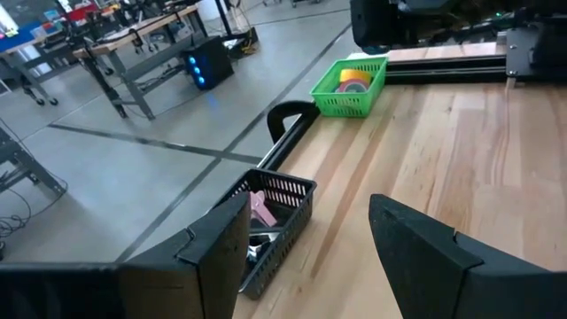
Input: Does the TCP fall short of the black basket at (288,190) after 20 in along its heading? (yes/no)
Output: no
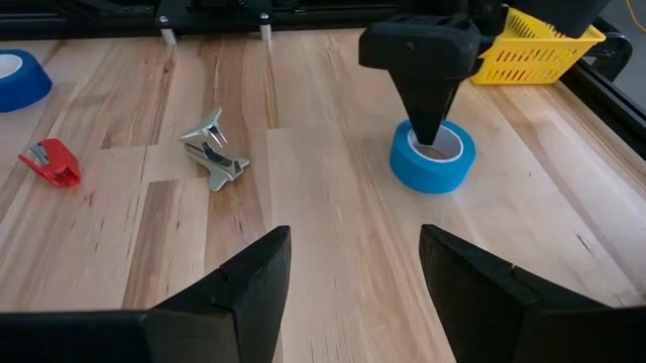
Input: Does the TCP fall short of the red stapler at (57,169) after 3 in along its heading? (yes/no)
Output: yes
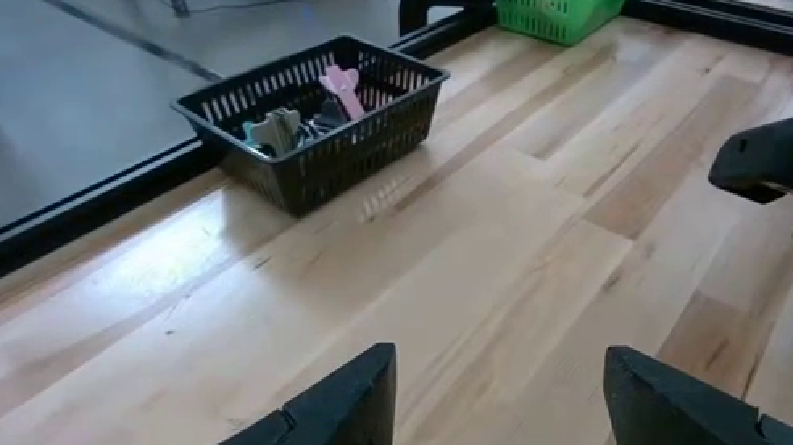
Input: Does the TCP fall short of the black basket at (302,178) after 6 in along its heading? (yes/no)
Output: yes
